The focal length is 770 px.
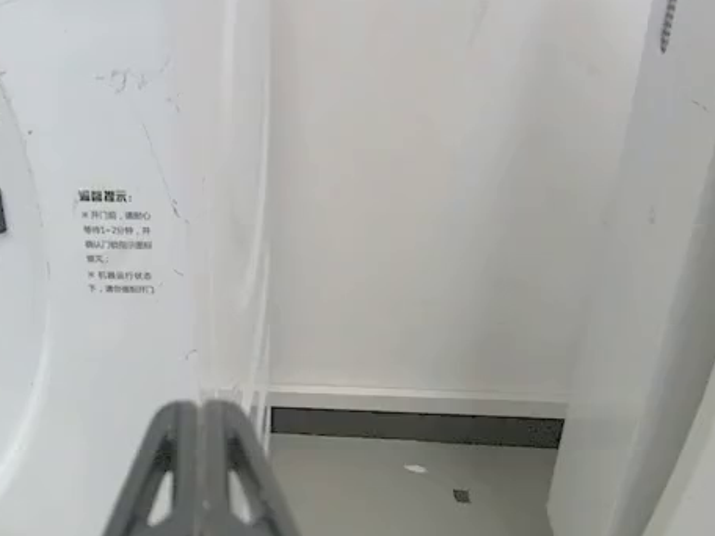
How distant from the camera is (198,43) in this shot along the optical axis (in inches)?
12.58

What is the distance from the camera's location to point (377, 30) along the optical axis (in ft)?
2.62

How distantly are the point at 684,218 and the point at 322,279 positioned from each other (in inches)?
16.84

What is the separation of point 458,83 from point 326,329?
0.30m

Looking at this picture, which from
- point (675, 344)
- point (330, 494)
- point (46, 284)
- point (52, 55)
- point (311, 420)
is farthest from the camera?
point (311, 420)

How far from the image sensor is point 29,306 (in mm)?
347

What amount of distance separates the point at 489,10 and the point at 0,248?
0.58 m

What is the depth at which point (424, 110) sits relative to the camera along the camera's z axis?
830mm

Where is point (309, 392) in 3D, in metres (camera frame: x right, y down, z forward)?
(-0.060, 0.155, 0.971)

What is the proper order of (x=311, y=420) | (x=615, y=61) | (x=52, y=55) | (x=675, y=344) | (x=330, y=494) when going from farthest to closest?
(x=311, y=420)
(x=330, y=494)
(x=615, y=61)
(x=675, y=344)
(x=52, y=55)

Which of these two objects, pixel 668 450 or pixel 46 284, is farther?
pixel 668 450

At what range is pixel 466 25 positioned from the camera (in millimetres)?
800

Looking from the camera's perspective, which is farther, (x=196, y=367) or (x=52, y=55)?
(x=196, y=367)

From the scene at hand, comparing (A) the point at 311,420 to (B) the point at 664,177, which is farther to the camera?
(A) the point at 311,420

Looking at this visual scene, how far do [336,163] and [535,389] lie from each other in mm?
357

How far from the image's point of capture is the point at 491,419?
0.97 m

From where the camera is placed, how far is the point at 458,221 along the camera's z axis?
2.873ft

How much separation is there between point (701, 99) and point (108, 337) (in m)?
0.40

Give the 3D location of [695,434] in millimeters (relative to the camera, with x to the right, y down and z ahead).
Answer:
(223, 114, 566)

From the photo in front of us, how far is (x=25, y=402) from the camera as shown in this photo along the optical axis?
14.39 inches

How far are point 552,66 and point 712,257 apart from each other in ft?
1.07

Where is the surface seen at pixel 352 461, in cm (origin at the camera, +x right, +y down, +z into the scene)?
(-0.6, 23.8, 95.4)

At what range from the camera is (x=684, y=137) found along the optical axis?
1.850 feet
